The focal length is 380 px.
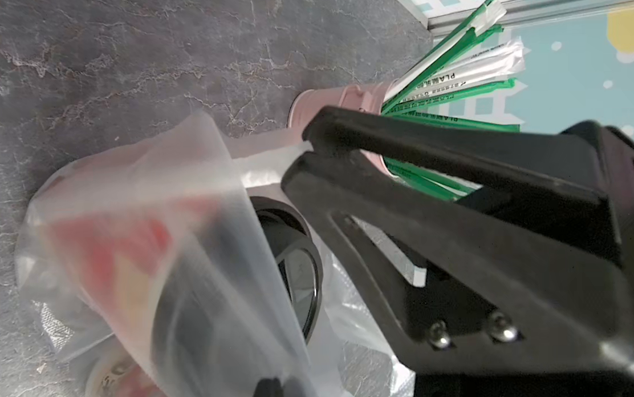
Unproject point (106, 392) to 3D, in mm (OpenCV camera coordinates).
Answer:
(-146, 125, 253)

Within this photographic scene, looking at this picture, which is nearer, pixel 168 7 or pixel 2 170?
pixel 2 170

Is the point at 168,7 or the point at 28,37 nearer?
the point at 28,37

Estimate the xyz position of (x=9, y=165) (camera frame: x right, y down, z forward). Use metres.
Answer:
(-0.194, -0.019, 0.219)

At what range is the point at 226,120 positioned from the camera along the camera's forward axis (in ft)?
1.174

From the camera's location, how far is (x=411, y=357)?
12.2 cm

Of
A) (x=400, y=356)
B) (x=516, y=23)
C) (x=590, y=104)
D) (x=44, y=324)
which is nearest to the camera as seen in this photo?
(x=400, y=356)

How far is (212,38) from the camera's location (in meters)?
0.338

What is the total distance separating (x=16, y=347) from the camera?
23.3 centimetres

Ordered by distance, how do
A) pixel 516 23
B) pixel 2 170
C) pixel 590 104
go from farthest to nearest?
1. pixel 516 23
2. pixel 590 104
3. pixel 2 170

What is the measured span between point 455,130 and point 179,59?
0.877ft

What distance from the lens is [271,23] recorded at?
15.66 inches

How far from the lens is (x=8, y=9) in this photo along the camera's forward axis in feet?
0.692

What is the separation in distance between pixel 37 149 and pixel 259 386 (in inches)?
9.14

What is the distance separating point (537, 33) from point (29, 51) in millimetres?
767

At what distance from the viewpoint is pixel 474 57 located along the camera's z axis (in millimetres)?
392

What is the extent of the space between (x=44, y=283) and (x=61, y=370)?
2.45 inches

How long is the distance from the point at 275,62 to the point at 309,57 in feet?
0.206

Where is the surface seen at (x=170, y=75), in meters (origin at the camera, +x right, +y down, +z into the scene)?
(-0.124, -0.096, 0.305)

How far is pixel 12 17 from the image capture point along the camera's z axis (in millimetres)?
213

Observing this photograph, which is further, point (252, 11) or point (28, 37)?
point (252, 11)

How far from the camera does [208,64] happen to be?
0.336 m
